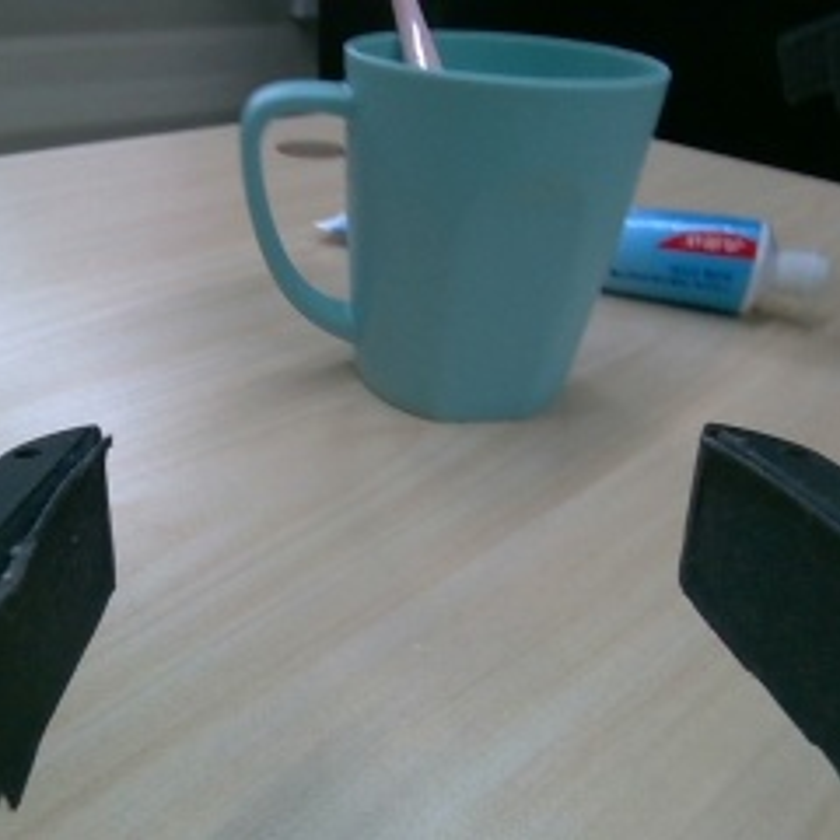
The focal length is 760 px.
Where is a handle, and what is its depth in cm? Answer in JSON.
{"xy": [288, 96], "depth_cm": 20.5}
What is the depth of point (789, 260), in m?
0.297
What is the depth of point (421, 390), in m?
0.233
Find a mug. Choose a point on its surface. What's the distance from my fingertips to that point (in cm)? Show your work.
Where the fingertips would meet: at (387, 471), depth ≈ 11.4 cm
Mug: at (498, 141), depth ≈ 18.1 cm
Forward = object depth − fingertip depth = 18.1 − 11.4 = 6.7 cm
Right of the fingertips ≈ 3.2 cm
Down from the fingertips ≈ -7.4 cm
Distance = √(forward² + right² + down²) = √(6.7² + 3.2² + (-7.4)²) = 10.5 cm
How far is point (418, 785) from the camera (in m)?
0.137
